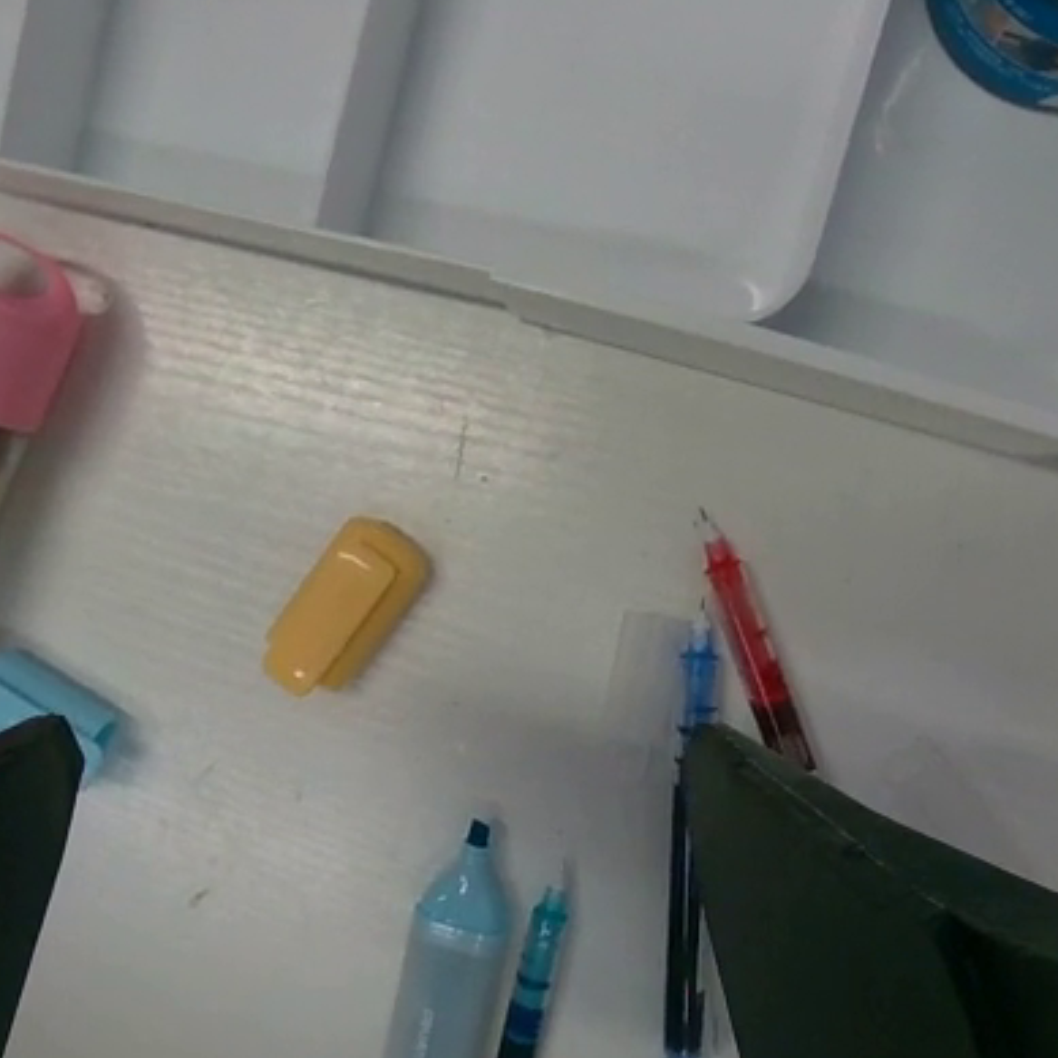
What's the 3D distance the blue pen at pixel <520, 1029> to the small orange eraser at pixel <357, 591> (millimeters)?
roughly 117 millimeters
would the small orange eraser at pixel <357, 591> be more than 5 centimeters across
no
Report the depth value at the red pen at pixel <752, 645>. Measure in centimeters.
roughly 24.7 centimeters
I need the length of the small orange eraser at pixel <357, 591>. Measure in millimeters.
roughly 47 millimeters
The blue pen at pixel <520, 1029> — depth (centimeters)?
roughly 26.6 centimeters
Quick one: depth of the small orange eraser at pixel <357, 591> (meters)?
roughly 0.255 meters
